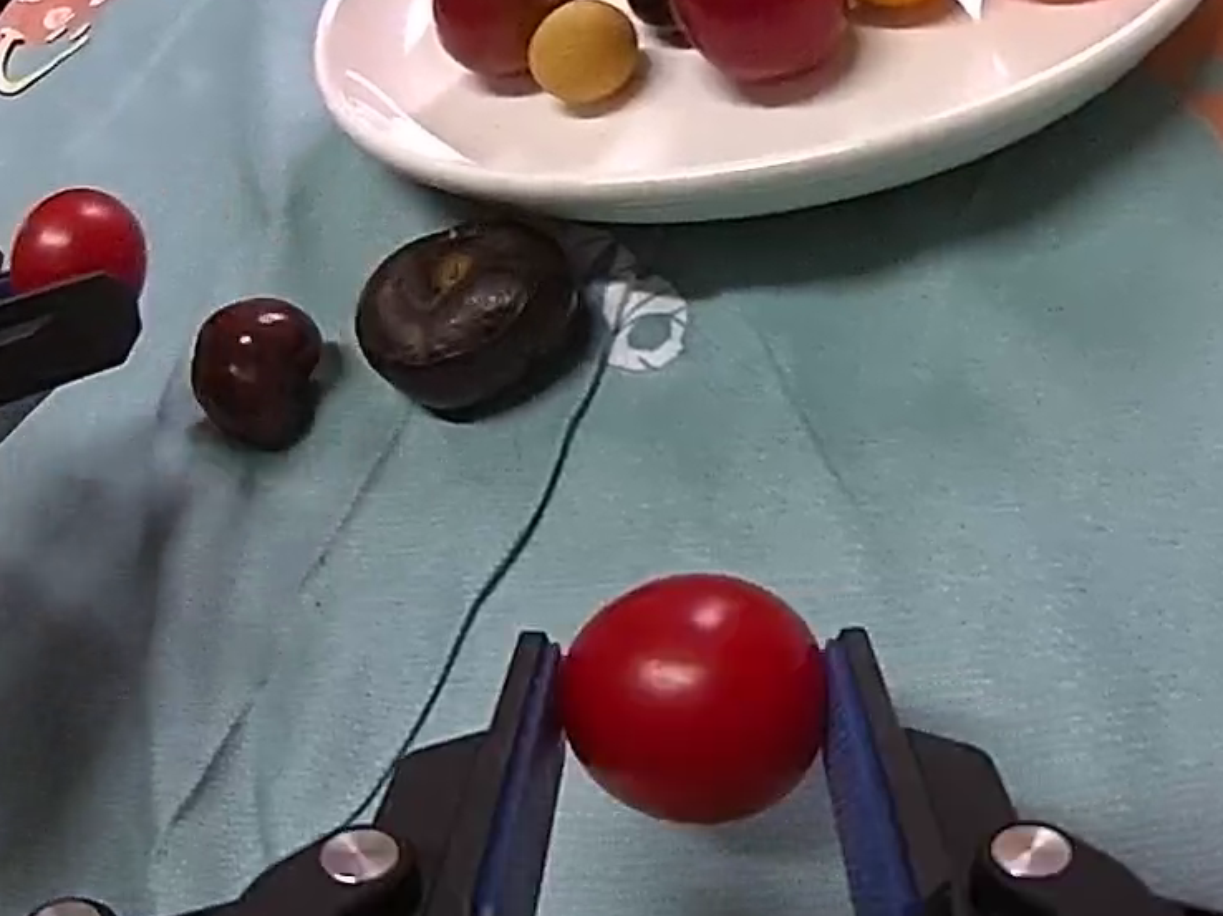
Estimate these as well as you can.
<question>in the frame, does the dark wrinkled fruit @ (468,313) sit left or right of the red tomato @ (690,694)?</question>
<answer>Left</answer>
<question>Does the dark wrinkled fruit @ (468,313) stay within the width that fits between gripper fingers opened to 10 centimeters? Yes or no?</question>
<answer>Yes</answer>
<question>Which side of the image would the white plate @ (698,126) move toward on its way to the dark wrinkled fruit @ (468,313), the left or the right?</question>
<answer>Left</answer>
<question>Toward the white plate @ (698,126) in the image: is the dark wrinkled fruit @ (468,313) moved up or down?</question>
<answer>Up</answer>
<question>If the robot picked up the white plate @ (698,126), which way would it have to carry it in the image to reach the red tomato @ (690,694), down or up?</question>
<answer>Down</answer>
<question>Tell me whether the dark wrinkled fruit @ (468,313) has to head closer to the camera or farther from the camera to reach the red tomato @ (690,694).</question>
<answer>Closer</answer>
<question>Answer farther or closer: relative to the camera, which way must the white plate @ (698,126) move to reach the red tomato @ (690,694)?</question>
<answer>Closer</answer>
